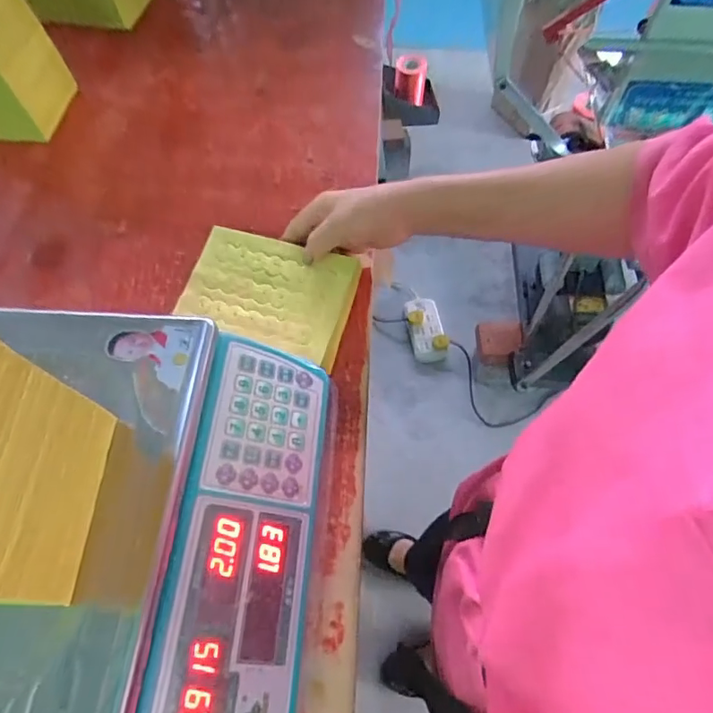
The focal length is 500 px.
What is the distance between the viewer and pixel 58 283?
526mm

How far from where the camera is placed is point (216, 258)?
1.653 ft

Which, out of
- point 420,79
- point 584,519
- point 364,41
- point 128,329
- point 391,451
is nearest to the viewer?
point 584,519

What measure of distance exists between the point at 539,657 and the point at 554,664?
12 mm

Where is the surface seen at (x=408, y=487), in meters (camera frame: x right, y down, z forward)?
(0.148, 0.376, 1.473)

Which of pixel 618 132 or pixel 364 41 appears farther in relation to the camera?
pixel 618 132

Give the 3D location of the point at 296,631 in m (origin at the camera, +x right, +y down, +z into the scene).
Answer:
(-0.042, 0.190, 0.357)

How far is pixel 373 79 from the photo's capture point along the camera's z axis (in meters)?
0.716

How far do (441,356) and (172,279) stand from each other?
39.55 inches

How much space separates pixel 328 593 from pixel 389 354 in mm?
1130

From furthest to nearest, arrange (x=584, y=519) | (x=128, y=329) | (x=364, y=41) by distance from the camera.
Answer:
(x=364, y=41) > (x=128, y=329) > (x=584, y=519)

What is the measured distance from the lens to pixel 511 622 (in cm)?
26.3

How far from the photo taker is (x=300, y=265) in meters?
0.496

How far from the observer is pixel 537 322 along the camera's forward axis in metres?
1.203

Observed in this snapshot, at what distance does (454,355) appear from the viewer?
4.768 ft

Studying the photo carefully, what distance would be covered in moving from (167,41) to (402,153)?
3.737 ft

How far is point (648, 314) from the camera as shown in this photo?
243 mm

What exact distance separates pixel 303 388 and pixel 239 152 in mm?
354

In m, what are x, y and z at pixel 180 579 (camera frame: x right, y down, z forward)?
(-0.115, 0.145, 0.332)

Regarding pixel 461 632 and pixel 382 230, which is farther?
pixel 382 230

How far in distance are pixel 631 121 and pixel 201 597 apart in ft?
4.026

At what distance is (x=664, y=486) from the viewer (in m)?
0.190

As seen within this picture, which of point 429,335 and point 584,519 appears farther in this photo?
point 429,335
